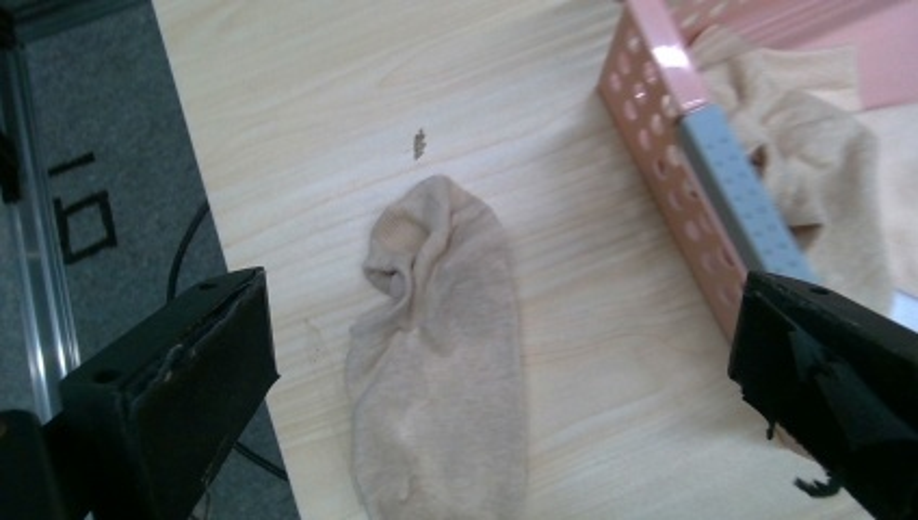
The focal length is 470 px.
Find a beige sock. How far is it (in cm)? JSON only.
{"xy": [434, 373], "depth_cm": 21.7}
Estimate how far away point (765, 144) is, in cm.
18.5
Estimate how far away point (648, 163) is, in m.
0.212
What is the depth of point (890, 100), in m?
0.222
